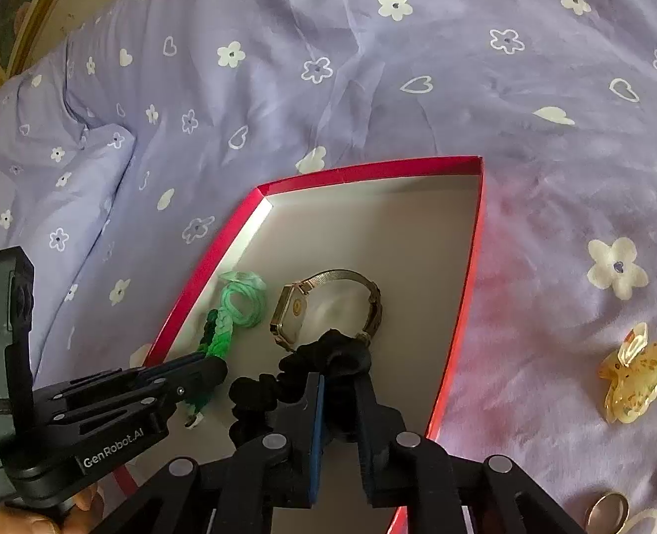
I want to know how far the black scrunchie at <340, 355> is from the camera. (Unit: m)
0.118 metres
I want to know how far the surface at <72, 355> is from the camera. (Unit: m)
0.304 metres
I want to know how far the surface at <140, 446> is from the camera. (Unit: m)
0.090 metres
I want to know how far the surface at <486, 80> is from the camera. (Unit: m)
0.237 metres
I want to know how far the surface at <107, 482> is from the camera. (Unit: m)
0.160 metres
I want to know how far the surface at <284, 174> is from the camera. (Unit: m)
0.316 metres
